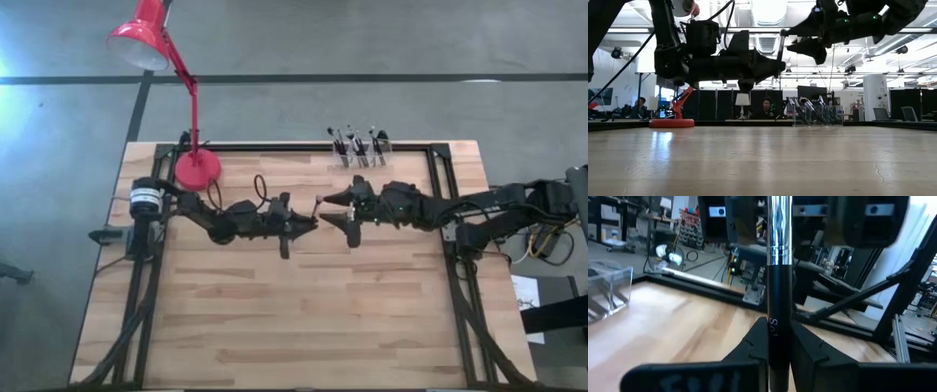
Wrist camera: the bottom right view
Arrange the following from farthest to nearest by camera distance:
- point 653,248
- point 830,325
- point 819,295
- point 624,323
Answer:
point 653,248, point 819,295, point 830,325, point 624,323

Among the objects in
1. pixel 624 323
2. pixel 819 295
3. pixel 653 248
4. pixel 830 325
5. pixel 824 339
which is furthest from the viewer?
pixel 653 248

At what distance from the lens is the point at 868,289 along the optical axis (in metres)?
0.505

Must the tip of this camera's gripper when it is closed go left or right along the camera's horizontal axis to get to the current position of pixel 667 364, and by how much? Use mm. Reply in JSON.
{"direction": "left", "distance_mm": 30}

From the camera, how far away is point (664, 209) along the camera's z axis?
383.4 cm

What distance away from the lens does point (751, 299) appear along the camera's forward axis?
535mm

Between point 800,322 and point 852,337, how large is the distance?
163 mm

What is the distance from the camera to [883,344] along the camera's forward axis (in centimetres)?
53.7

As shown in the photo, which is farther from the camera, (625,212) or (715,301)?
(625,212)

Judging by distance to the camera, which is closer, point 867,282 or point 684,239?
point 867,282

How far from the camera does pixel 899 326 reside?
0.493 m

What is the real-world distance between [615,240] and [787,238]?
14.261 feet

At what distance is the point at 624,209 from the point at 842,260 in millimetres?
4730

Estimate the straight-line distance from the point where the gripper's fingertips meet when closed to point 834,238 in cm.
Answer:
7.7

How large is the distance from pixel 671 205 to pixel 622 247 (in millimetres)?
1427

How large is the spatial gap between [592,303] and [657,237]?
3.514 metres

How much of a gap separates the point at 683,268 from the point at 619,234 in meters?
1.423

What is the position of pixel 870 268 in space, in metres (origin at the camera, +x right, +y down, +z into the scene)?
(2.175, -0.547, 3.573)

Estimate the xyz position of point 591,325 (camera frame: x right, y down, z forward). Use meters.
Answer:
(-0.271, 0.048, 0.275)

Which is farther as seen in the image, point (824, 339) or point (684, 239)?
point (684, 239)

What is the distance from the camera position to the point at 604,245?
3.239 m

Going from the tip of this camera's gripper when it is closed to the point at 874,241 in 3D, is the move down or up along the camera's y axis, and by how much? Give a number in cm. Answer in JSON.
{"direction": "up", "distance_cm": 6.4}

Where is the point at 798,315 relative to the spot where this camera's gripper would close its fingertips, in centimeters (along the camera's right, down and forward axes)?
(9.2, 4.2, 41.1)

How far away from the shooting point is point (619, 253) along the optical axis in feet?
10.337

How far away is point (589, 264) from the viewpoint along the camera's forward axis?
0.297 meters

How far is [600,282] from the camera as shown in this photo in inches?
11.39

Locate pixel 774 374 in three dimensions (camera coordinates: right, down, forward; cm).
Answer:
(0.6, 4.2, 9.4)
